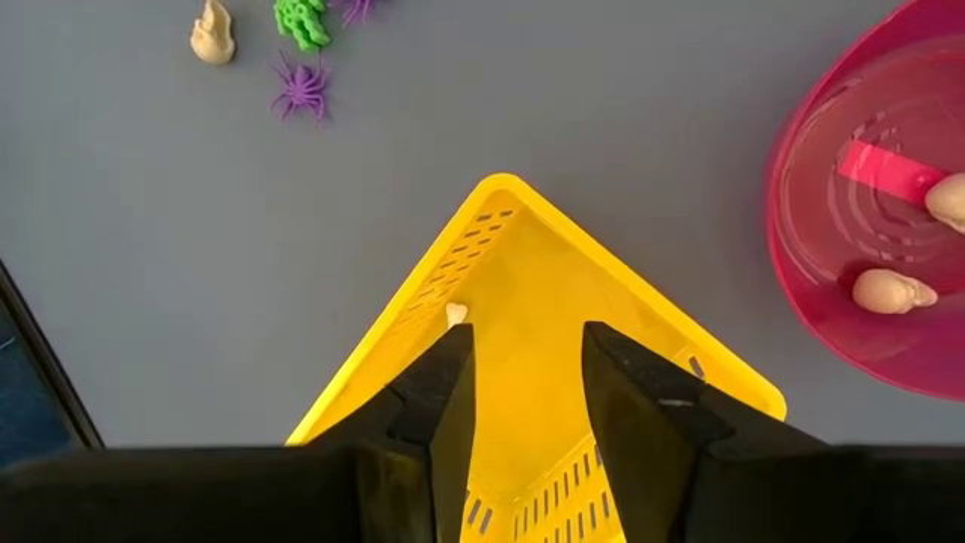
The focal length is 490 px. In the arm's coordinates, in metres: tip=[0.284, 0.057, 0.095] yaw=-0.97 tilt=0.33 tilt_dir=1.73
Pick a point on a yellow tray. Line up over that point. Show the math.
Yellow tray: pixel (514, 263)
Where the gripper would land: (576, 264)
Offset right in the picture ≈ -0.025 m
Offset up in the picture ≈ -0.001 m
Picture right, in the arm's axes = (cos(yaw), sin(yaw)) = (cos(-0.97), sin(-0.97)) = (0.565, -0.825)
Picture up, in the arm's axes = (-sin(yaw), cos(yaw)) = (0.825, 0.565)
Move = offset right * picture right + offset up * picture up = -0.025 * (0.565, -0.825) + (-0.001) * (0.825, 0.565) = (-0.015, 0.020) m
Goal = tip + move = (0.284, 0.057) + (-0.015, 0.020) = (0.269, 0.077) m
Length of the move = sqrt((-0.015)^2 + 0.020^2) = 0.025 m
Lined up before moving (within 0.02 m)? 0.025 >= 0.02, so no
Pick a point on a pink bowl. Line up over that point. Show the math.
Pink bowl: pixel (869, 144)
Where the gripper would land: (576, 264)
Offset right in the picture ≈ 0.095 m
Offset up in the picture ≈ 0.047 m
Picture right, in the arm's axes = (cos(yaw), sin(yaw)) = (cos(-0.97), sin(-0.97)) = (0.565, -0.825)
Picture up, in the arm's axes = (-sin(yaw), cos(yaw)) = (0.825, 0.565)
Move = offset right * picture right + offset up * picture up = 0.095 * (0.565, -0.825) + 0.047 * (0.825, 0.565) = (0.092, -0.052) m
Goal = tip + move = (0.284, 0.057) + (0.092, -0.052) = (0.376, 0.005) m
Length of the move = sqrt(0.092^2 + (-0.052)^2) = 0.106 m
Lined up before moving (within 0.02 m)? 0.106 >= 0.02, so no
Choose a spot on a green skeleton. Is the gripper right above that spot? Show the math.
Green skeleton: pixel (293, 29)
Where the gripper would land: (576, 264)
Offset right in the picture ≈ -0.114 m
Offset up in the picture ≈ 0.092 m
Picture right, in the arm's axes = (cos(yaw), sin(yaw)) = (cos(-0.97), sin(-0.97)) = (0.565, -0.825)
Picture up, in the arm's axes = (-sin(yaw), cos(yaw)) = (0.825, 0.565)
Move = offset right * picture right + offset up * picture up = -0.114 * (0.565, -0.825) + 0.092 * (0.825, 0.565) = (0.011, 0.146) m
Goal = tip + move = (0.284, 0.057) + (0.011, 0.146) = (0.295, 0.203) m
Length of the move = sqrt(0.011^2 + 0.146^2) = 0.146 m
Lined up (within 0.02 m)? 0.146 >= 0.02, so no
